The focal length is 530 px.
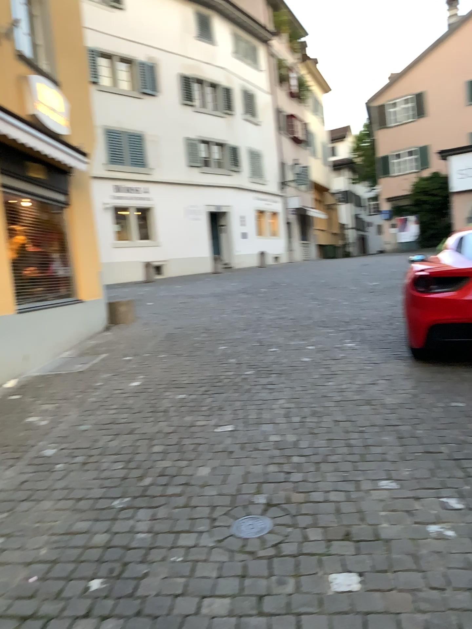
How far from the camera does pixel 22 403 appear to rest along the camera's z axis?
474 cm

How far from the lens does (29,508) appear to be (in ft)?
9.26

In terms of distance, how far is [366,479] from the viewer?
278 centimetres

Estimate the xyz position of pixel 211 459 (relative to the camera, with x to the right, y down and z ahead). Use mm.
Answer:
(-144, 932, 3223)

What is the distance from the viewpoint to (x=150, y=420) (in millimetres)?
4020

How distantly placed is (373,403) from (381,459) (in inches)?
38.4

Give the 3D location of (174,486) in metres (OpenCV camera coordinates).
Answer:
(-0.33, 0.99, 2.91)

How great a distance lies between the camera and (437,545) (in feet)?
7.13

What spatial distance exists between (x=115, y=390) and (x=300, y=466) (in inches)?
93.9

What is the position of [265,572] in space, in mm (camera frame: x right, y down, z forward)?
(122, 1056, 2094)

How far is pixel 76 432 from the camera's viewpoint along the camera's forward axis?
3.90 m

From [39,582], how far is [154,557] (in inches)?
18.6

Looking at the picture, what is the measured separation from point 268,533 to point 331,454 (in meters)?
0.89

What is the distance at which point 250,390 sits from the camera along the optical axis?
4539mm

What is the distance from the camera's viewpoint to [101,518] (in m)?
2.64

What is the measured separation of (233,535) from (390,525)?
702mm

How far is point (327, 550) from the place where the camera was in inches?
86.3
